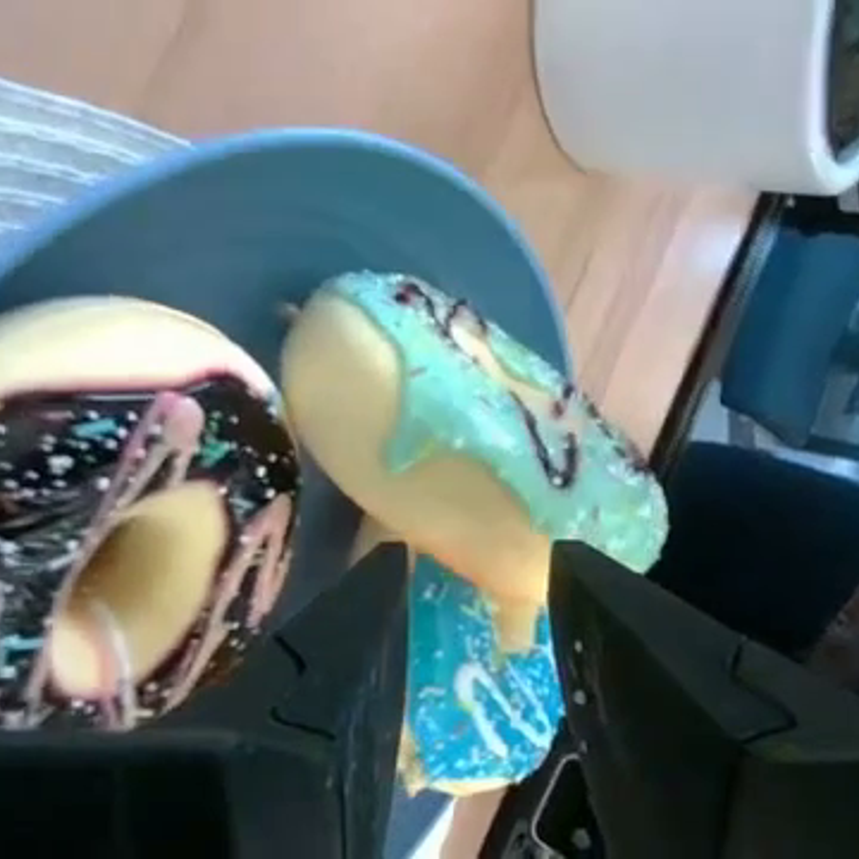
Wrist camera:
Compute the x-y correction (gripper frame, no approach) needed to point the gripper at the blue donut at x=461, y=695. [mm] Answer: right by 6 millimetres, down by 51 millimetres
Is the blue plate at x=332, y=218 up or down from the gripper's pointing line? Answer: up
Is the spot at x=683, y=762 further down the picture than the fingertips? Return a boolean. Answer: true
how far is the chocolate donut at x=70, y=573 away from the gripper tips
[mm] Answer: 52 millimetres
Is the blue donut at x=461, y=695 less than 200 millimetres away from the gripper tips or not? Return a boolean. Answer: true
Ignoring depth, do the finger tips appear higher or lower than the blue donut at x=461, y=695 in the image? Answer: higher
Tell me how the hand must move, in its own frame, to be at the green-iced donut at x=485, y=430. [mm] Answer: right by 6 millimetres, up by 13 millimetres, forward by 22 millimetres
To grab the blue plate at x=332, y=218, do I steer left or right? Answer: left
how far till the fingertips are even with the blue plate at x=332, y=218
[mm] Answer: 49 millimetres
